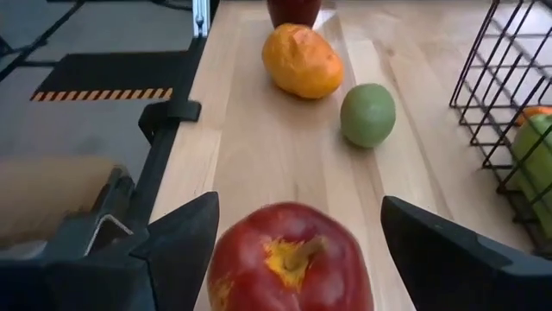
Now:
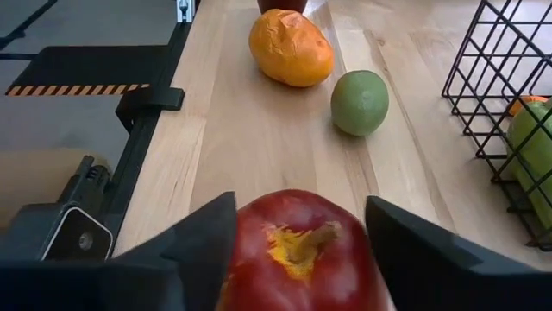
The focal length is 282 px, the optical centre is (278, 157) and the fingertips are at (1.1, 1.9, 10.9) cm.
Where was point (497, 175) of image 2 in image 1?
[502, 185]
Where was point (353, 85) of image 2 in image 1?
[361, 99]
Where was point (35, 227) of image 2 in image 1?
[76, 234]
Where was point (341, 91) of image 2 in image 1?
[350, 104]
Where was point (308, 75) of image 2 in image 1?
[318, 88]
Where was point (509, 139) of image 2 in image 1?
[513, 151]
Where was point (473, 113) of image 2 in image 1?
[480, 123]
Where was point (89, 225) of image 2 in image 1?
[120, 232]
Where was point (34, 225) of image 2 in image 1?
[75, 232]
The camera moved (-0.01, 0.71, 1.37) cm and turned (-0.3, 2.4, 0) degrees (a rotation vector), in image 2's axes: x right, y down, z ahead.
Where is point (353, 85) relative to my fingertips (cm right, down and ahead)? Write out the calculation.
In image 1: (361, 99)
Lens distortion: small
Corrected for the turn = (361, 99) rotated by (0.3, -2.4, 0) degrees = (348, 98)
Shift in y = 98 - 85 = 13 px
Pixels from centre = 98 - 157 = -59 px
Depth = (focal length × move down - pixels from centre × move ahead) / shift = (282 × 0.71 - (-59) × 1.37) / 13 = (200.22 - (-80.83)) / 13 = 281.05 / 13 = 21.6 cm
Right of the camera = (x - centre x) × depth / focal length = (353 - 278) × 21.6 / 282 = 5.7 cm
Down from the camera = (y - centre y) × depth / focal length = (85 - 157) × 21.6 / 282 = -5.5 cm
From the fingertips = (right, down, depth) - fingertips = (5.7, -5.5, 21.6) - (1.1, 1.9, 10.9) = (4.6, -7.4, 10.7) cm
Is that point where the fingertips would close? no
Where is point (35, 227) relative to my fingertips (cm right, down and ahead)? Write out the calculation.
In image 1: (76, 234)
Lens distortion: small
Corrected for the turn = (76, 234) rotated by (0.3, -2.4, 0) degrees = (58, 235)
Shift in x = 58 - 35 = 23 px
Pixels from centre = 58 - 278 = -220 px
Depth = (focal length × move right - pixels from centre × move ahead) / shift = (282 × (-0.01) - (-220) × 1.37) / 23 = (-2.82 - (-301.4)) / 23 = 298.58 / 23 = 13.0 cm
Right of the camera = (x - centre x) × depth / focal length = (35 - 278) × 13.0 / 282 = -11.2 cm
Down from the camera = (y - centre y) × depth / focal length = (227 - 157) × 13.0 / 282 = 3.2 cm
From the fingertips = (right, down, depth) - fingertips = (-11.2, 3.2, 13.0) - (1.1, 1.9, 10.9) = (-12.3, 1.3, 2.1) cm
Is that point where the fingertips would close? no
